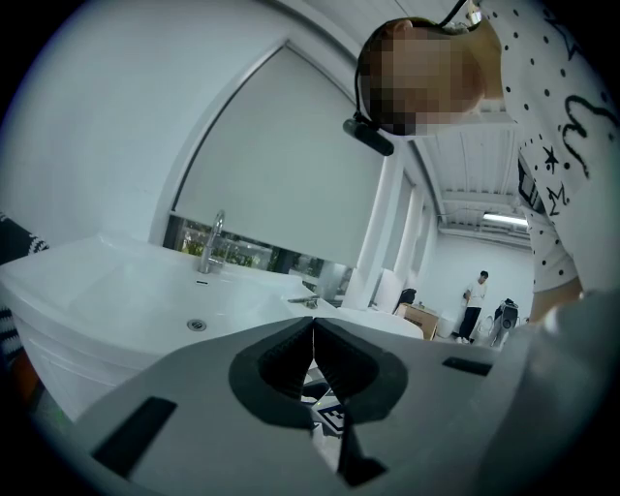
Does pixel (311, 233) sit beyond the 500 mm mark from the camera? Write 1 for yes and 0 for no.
1
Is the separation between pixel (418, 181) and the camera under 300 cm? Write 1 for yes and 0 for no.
1
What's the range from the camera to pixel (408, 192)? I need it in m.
Around 2.013 m.
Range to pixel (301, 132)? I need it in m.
I'd estimate 0.863 m.
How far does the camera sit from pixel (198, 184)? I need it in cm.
Around 60.5 cm.
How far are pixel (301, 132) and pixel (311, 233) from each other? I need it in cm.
Straight line: 73.3 cm.
